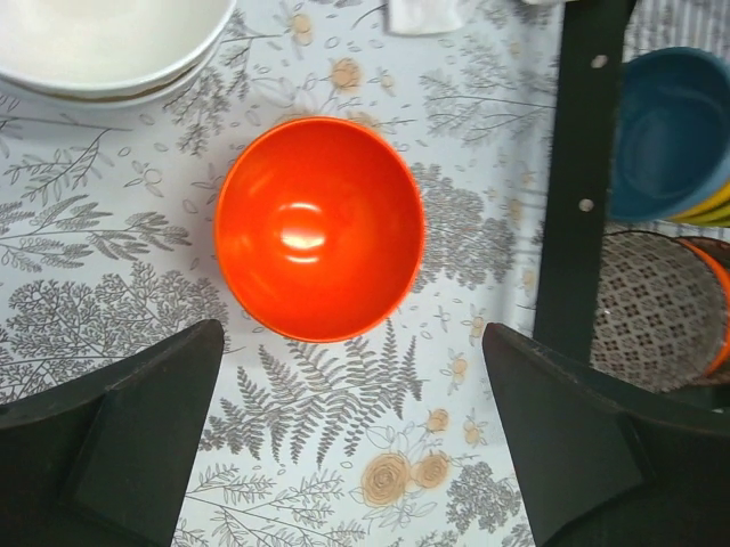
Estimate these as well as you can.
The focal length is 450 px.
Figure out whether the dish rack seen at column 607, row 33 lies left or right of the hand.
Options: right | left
right
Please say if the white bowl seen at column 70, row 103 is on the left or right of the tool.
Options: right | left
left
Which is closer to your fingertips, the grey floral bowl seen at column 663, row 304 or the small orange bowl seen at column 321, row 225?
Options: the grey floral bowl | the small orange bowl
the small orange bowl
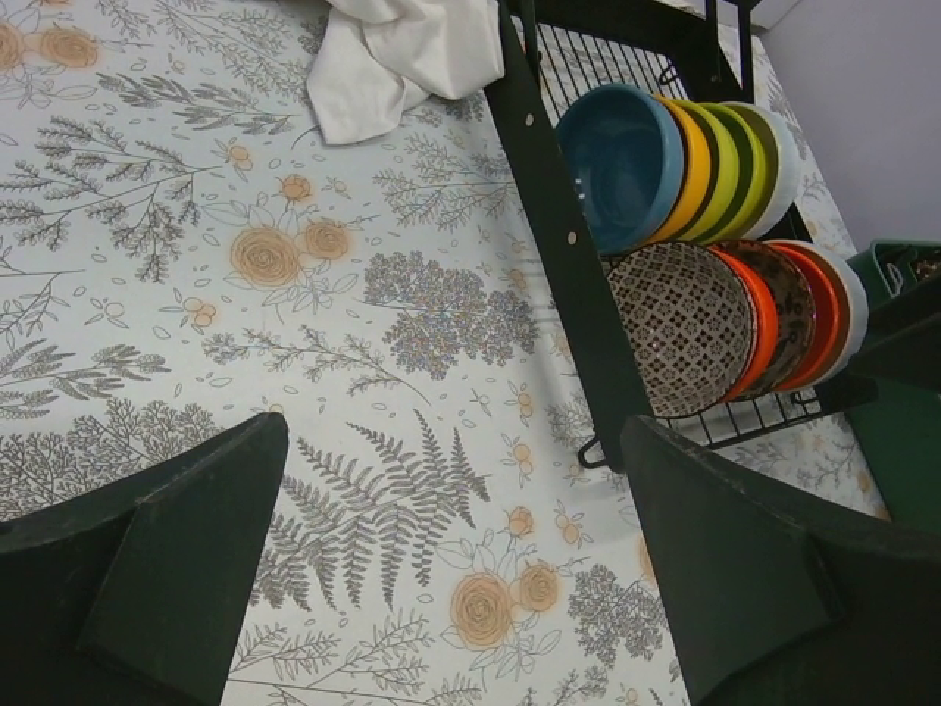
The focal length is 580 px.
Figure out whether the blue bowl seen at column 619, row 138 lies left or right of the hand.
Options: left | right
right
